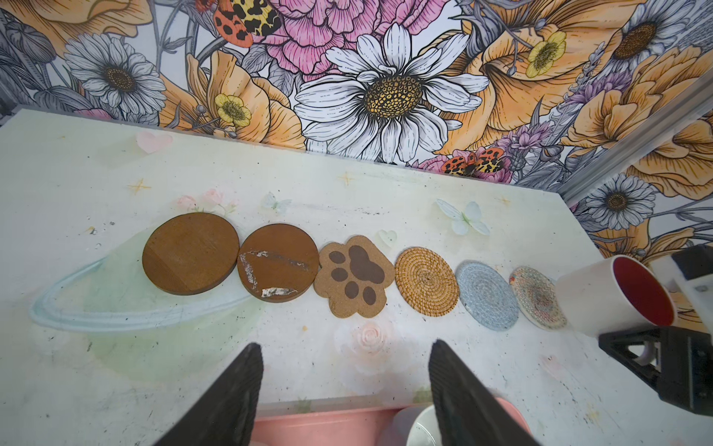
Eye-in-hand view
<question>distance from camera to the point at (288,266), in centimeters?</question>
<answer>34.3 centimeters</answer>
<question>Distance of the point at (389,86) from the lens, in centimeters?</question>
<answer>43.8 centimeters</answer>
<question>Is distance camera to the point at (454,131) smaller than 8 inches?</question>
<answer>no</answer>
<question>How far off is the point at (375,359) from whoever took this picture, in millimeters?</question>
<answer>315 millimeters</answer>
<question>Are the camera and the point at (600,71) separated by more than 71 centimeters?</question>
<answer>no</answer>
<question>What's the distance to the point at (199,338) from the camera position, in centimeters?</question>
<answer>28.2 centimeters</answer>
